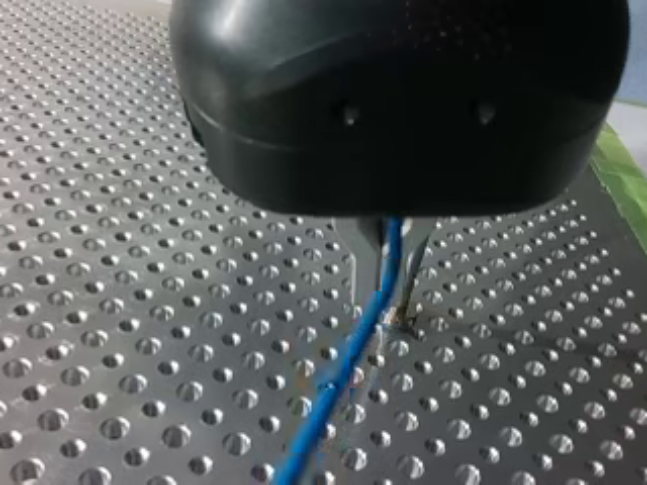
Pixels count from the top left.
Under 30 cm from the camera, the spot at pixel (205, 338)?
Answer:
yep
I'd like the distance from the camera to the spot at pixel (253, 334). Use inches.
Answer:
approximately 9.9 in
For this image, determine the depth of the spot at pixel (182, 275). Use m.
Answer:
approximately 0.276 m
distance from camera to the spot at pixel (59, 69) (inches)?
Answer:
approximately 17.8 in
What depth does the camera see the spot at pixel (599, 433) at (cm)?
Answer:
approximately 23.7 cm
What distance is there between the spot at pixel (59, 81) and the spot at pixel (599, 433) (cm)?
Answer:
approximately 39.6 cm
